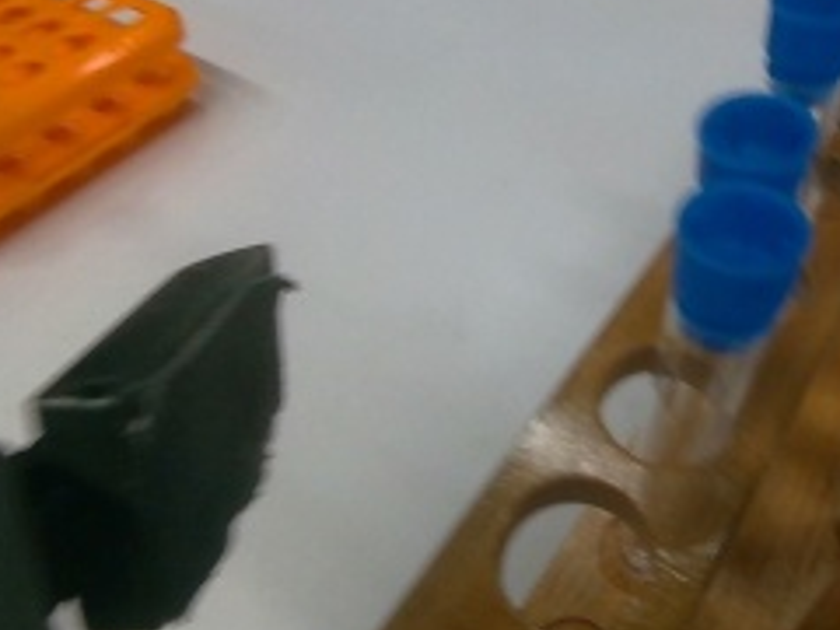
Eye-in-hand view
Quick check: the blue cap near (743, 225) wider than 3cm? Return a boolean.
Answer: false
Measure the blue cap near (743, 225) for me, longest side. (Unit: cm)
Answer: 2.0cm
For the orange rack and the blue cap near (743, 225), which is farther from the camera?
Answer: the orange rack
